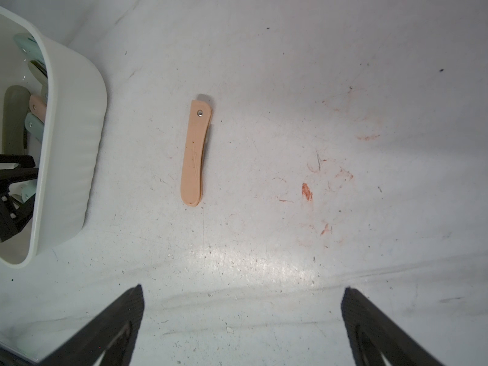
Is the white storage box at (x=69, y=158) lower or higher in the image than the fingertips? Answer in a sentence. The white storage box at (x=69, y=158) is higher in the image.
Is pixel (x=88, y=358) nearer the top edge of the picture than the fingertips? No.
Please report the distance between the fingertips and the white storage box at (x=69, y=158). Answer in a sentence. The gap between the jaw tips and the white storage box at (x=69, y=158) is about 0.226 meters.
